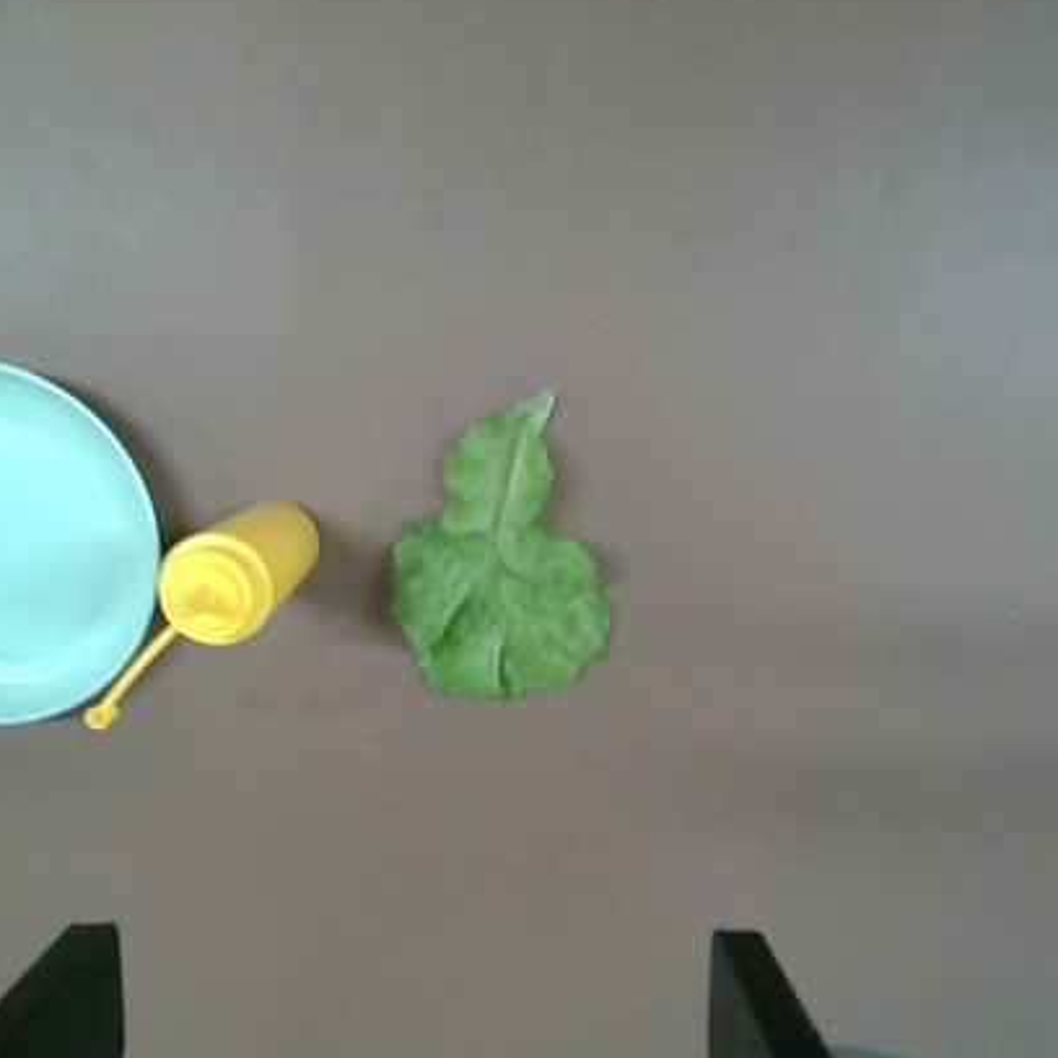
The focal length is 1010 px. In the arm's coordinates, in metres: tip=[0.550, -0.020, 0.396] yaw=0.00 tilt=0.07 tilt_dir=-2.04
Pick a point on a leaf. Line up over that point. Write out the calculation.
Leaf: pixel (499, 602)
Going straight down, the gripper lands at: (485, 573)
Gap right in the picture ≈ 0.007 m
Gap up in the picture ≈ -0.017 m
Picture right, in the arm's axes = (cos(yaw), sin(yaw)) = (cos(0.00), sin(0.00)) = (1.000, 0.000)
Picture up, in the arm's axes = (-sin(yaw), cos(yaw)) = (0.000, 1.000)
Move = gap right · picture right + gap up · picture up = 0.007 · (1.000, 0.000) + (-0.017) · (0.000, 1.000) = (0.007, -0.017) m
Goal = tip + move = (0.550, -0.020) + (0.007, -0.017) = (0.557, -0.037) m
Distance to move = √(0.007² + (-0.017)²) = 0.018 m
Lined up to begin with (within 0.02 m)? 0.018 < 0.02, so yes
